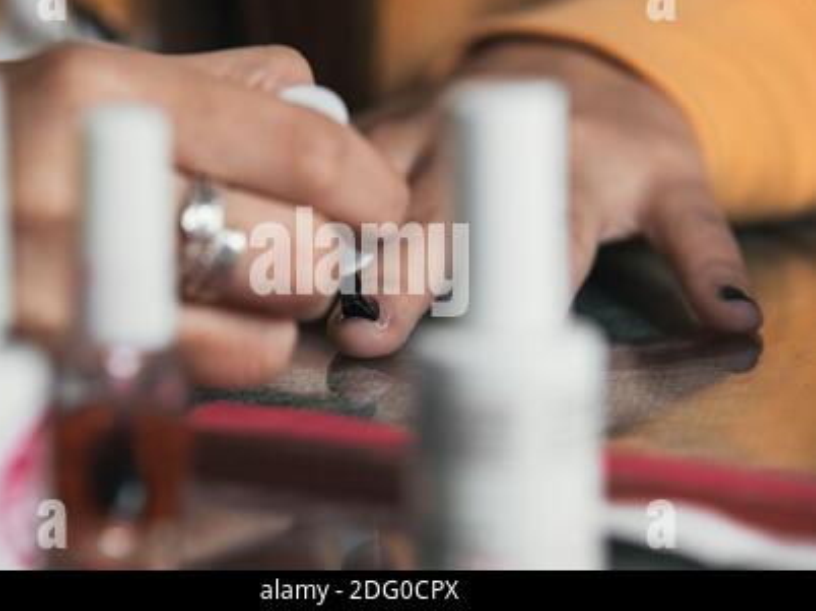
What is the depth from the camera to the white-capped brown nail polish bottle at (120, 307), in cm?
38.8
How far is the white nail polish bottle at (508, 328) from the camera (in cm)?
38.2
